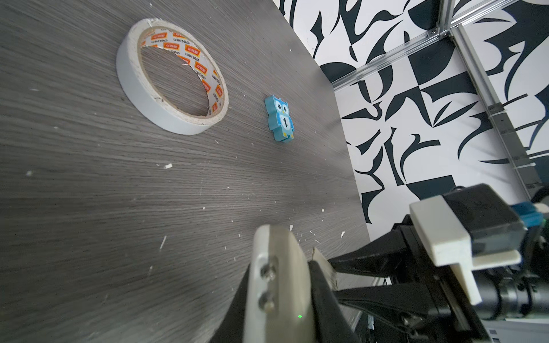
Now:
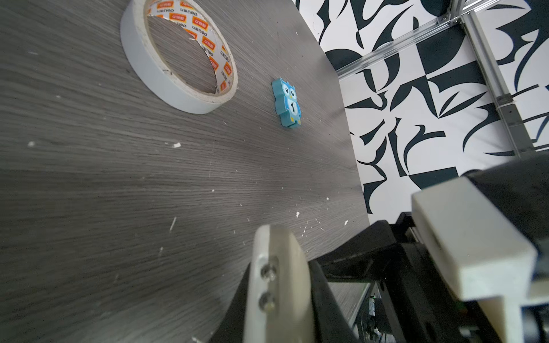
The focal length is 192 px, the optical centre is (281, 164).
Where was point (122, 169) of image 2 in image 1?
[114, 192]
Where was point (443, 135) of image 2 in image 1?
[438, 143]
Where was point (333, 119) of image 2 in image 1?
[328, 130]
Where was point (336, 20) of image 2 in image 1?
[329, 36]
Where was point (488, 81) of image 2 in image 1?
[479, 90]
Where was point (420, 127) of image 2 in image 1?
[415, 136]
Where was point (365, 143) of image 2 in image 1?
[362, 153]
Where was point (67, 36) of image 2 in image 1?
[65, 72]
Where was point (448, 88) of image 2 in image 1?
[441, 98]
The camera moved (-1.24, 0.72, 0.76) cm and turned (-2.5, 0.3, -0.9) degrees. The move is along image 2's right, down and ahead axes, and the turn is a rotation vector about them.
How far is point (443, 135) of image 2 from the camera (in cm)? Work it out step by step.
In image 1: (438, 143)
Lens distortion: small
Corrected for the turn = (438, 143) rotated by (2.5, -0.3, 0.9) degrees = (438, 137)
Disparity in x = 438 - 443 = -5 px, too small to triangulate
Estimated depth: about 65.9 cm
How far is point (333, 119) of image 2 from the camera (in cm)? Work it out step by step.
In image 1: (328, 130)
Lens distortion: small
Corrected for the turn = (328, 130) rotated by (2.5, -0.3, 0.9) degrees = (328, 122)
Disparity in x = 328 - 333 = -5 px, too small to triangulate
Estimated depth: about 59.5 cm
